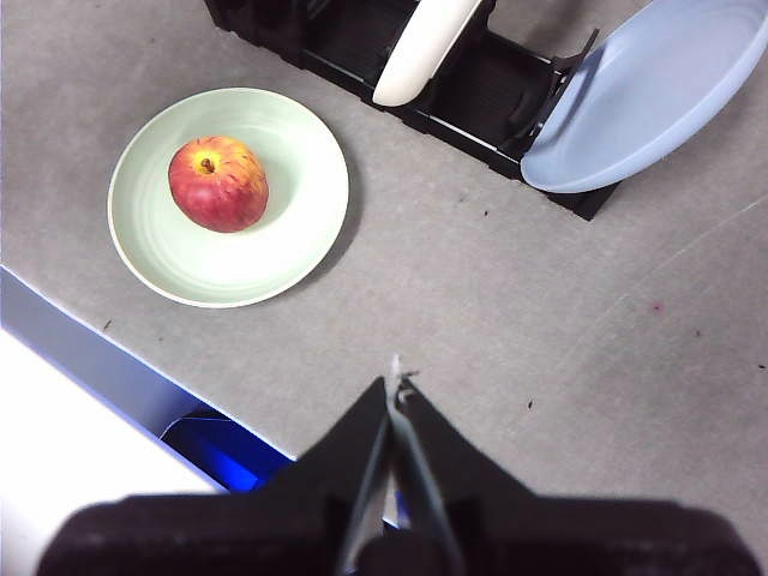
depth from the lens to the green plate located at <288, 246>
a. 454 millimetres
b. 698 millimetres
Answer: a. 454 millimetres
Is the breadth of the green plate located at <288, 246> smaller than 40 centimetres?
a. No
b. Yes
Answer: b. Yes
